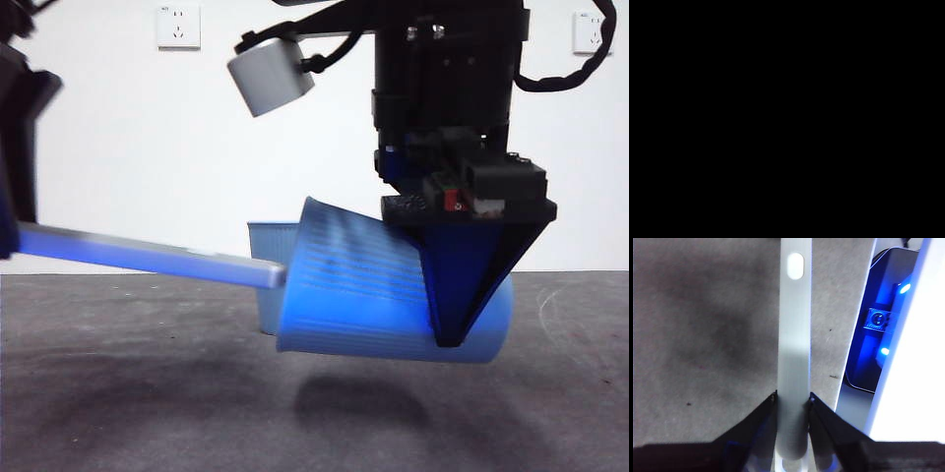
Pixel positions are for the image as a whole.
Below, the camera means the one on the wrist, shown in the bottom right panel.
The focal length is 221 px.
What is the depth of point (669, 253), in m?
0.230
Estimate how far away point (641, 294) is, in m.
0.239
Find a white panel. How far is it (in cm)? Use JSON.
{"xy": [911, 384], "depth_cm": 21.7}
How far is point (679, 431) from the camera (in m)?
0.250
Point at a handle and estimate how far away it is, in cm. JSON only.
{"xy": [794, 335], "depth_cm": 11.7}
